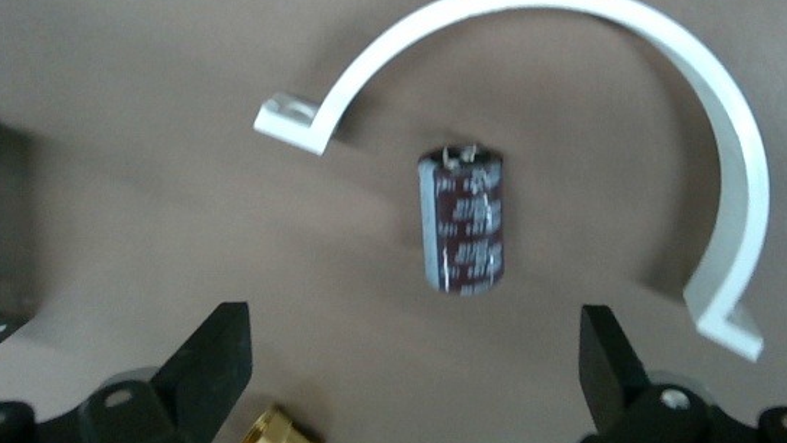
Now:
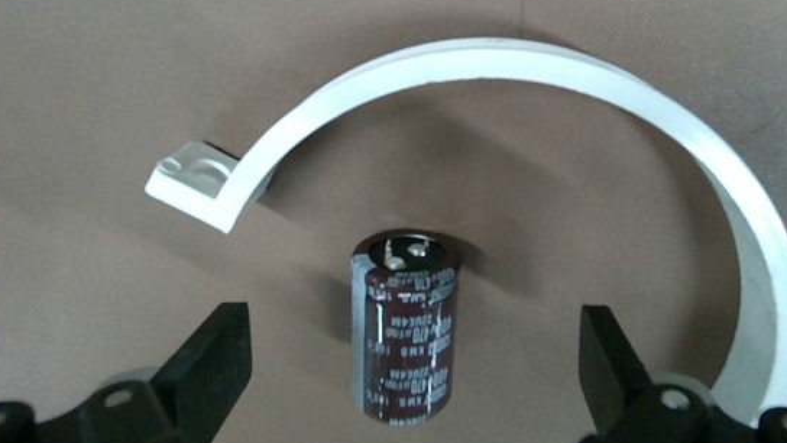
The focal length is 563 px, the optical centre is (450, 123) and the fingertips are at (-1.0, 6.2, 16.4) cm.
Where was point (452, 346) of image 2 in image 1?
[503, 228]
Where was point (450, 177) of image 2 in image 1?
[486, 97]
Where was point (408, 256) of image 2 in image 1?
[461, 161]
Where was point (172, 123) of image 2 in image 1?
[260, 83]
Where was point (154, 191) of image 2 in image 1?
[261, 127]
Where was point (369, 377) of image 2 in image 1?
[442, 256]
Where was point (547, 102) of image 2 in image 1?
[558, 26]
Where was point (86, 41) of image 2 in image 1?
[184, 24]
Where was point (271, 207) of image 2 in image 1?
[346, 142]
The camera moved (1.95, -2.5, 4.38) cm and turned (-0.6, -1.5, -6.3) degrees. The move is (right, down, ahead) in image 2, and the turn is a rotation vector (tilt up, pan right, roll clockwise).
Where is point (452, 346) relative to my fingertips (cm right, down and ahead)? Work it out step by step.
Match in image 1: (503, 228)
Lens distortion: small
With the camera's turn undone = (503, 228) rotated by (0.6, 1.5, 6.3) degrees = (506, 228)
Parallax in y = 228 - 346 = -118 px
Pixels from centre = 228 - 123 = 105 px
Depth = (focal length * move down - pixels from centre * move ahead) / parallax = (563 * (-2.5) - 105 * 4.38) / (-118) = (-1407.5 - 459.9) / (-118) = -1867.4 / (-118) = 15.8 cm
Right of the camera = (x - centre x) * depth / focal length = (452 - 450) * 15.8 / 563 = 0.1 cm
Down from the camera = (y - centre y) * depth / focal length = (346 - 123) * 15.8 / 563 = 6.3 cm
From the fingertips = (right, down, depth) - fingertips = (0.1, 6.3, 15.8) - (-1.0, 6.2, 16.4) = (1.1, 0.1, -0.6) cm
Between the fingers? yes
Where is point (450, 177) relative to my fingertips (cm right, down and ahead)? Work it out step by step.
Match in image 1: (486, 97)
Lens distortion: small
With the camera's turn undone = (486, 97) rotated by (0.6, 1.5, 6.3) degrees = (504, 96)
Parallax in y = 96 - 177 = -81 px
Pixels from centre = 96 - 123 = -27 px
Depth = (focal length * move down - pixels from centre * move ahead) / parallax = (563 * (-2.5) - (-27) * 4.38) / (-81) = (-1407.5 - (-118.26)) / (-81) = -1289.24 / (-81) = 15.9 cm
Right of the camera = (x - centre x) * depth / focal length = (450 - 450) * 15.9 / 563 = 0.0 cm
Down from the camera = (y - centre y) * depth / focal length = (177 - 123) * 15.9 / 563 = 1.5 cm
From the fingertips = (right, down, depth) - fingertips = (0.0, 1.5, 15.9) - (-1.0, 6.2, 16.4) = (1.0, -4.7, -0.5) cm
Between the fingers? no
